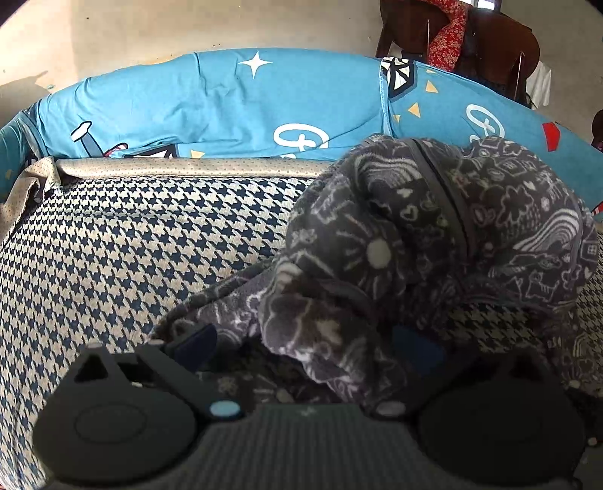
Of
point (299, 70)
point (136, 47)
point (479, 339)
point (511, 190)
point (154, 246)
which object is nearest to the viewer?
point (511, 190)

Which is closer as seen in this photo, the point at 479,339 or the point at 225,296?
the point at 225,296

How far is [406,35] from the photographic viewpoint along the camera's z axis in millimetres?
974

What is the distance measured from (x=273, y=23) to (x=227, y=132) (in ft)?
2.673

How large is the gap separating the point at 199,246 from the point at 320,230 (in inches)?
7.48

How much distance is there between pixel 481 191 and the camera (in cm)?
16.8

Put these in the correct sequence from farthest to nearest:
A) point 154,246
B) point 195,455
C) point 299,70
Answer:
1. point 299,70
2. point 154,246
3. point 195,455

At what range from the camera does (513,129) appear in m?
0.341

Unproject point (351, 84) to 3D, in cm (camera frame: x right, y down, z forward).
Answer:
(6.2, -24.7, 33.7)

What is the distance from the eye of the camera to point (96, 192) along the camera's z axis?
13.63 inches

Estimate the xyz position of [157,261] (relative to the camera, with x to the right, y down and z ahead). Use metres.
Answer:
(-0.167, 0.001, 0.281)

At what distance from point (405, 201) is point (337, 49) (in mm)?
1339

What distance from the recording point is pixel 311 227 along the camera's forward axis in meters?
0.161

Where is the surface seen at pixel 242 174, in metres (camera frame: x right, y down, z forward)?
(-0.093, -0.122, 0.380)

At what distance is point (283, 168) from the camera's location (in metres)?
0.380

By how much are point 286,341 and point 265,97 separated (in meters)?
0.356

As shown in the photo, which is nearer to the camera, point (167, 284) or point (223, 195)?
point (167, 284)

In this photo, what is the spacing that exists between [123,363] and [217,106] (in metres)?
0.385

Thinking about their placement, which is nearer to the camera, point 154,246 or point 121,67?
point 154,246

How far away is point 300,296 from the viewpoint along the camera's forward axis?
13.0 centimetres

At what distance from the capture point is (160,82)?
0.326 meters

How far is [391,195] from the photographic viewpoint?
17.4 centimetres

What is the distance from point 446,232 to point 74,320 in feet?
1.181
